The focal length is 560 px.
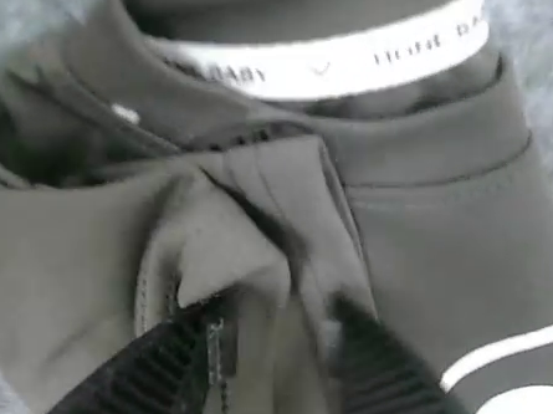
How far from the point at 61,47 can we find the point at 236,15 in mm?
37

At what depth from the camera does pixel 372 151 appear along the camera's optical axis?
127 millimetres

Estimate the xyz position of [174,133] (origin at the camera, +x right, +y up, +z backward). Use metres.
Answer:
(-0.023, 0.016, -0.125)

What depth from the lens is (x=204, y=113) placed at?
0.401 feet

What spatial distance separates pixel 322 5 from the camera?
0.116m

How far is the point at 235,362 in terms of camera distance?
0.126 m

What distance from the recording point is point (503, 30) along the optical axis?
13.5 centimetres

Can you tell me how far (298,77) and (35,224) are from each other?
6.6 cm

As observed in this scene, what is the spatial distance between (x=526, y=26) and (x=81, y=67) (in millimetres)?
102

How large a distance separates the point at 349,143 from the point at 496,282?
0.050 meters

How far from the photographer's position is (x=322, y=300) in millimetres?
131

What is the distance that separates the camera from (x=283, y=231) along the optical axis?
5.05 inches

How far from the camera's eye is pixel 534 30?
5.36 inches

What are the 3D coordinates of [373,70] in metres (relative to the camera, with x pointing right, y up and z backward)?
(0.021, 0.029, -0.122)

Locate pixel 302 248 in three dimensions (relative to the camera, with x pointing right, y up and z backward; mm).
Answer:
(6, -9, -129)

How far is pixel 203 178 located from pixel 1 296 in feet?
0.177

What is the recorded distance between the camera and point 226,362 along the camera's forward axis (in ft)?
0.404

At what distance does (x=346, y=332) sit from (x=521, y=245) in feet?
0.166
